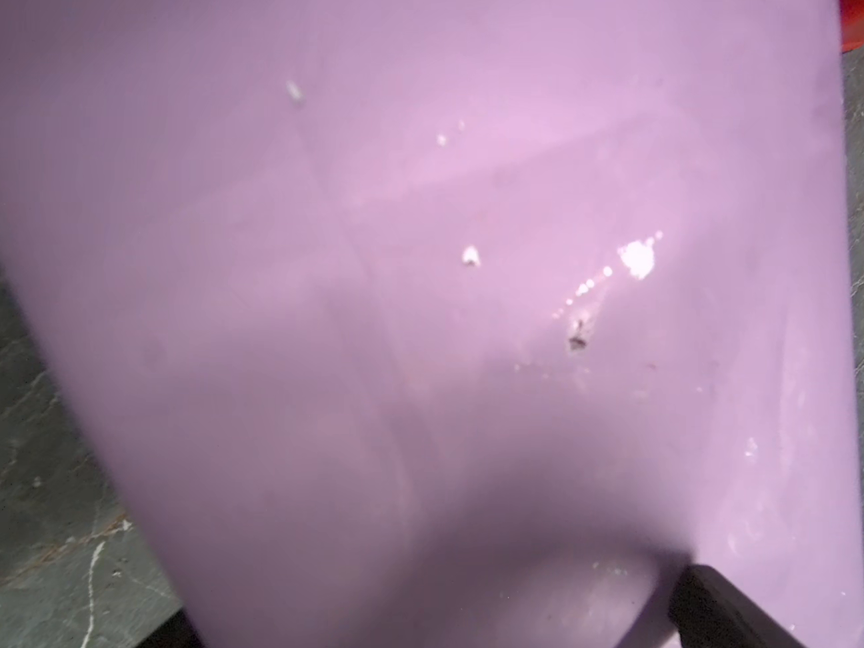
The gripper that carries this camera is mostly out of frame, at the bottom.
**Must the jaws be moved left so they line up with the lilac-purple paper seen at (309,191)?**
yes

